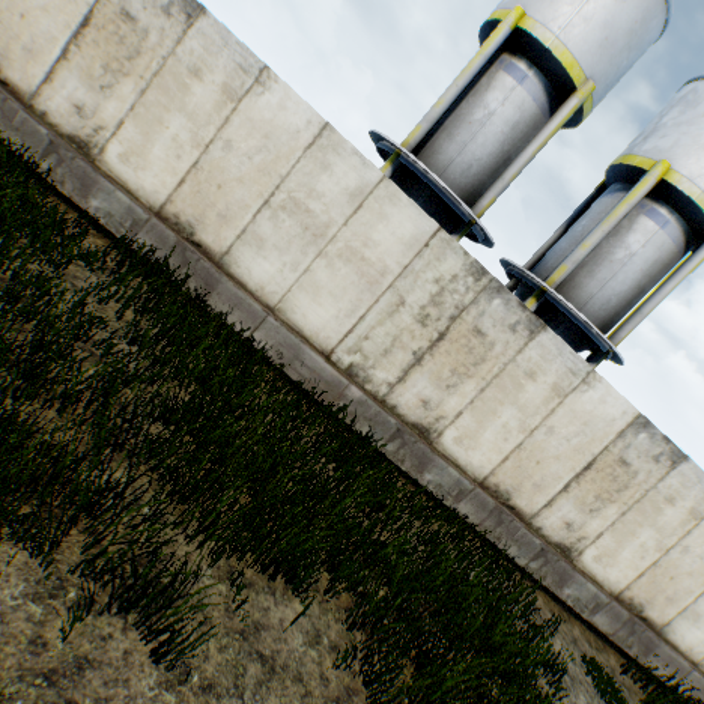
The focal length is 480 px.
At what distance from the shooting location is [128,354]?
18.2ft

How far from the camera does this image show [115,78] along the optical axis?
25.2 feet

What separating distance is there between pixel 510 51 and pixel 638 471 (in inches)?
444

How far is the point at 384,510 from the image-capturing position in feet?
23.7

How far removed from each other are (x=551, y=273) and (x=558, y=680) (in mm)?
11143

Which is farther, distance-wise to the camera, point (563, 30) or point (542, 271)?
point (542, 271)

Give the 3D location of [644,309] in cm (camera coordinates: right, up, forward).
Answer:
(871, 128, 1364)

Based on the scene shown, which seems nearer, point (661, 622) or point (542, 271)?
point (661, 622)

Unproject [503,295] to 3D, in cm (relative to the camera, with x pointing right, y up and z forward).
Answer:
(259, 97, 799)

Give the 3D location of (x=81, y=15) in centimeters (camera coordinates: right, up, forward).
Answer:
(-403, 508, 751)

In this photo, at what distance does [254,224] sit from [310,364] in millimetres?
2515

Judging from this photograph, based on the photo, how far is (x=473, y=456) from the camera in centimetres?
870

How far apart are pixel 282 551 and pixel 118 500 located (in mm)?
1635

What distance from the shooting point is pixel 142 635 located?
3.43 m

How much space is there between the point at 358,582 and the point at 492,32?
1448 centimetres

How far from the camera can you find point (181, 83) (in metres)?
7.62

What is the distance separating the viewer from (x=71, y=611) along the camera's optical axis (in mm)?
3253

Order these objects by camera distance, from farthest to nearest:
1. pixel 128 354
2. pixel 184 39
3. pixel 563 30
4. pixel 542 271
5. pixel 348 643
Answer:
1. pixel 542 271
2. pixel 563 30
3. pixel 184 39
4. pixel 128 354
5. pixel 348 643

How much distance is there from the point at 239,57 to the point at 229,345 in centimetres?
443

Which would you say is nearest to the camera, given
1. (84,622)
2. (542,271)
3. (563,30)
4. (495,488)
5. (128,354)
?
(84,622)

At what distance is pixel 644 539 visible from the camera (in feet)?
29.0

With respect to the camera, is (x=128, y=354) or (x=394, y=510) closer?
(x=128, y=354)

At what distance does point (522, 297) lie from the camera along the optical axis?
1506cm
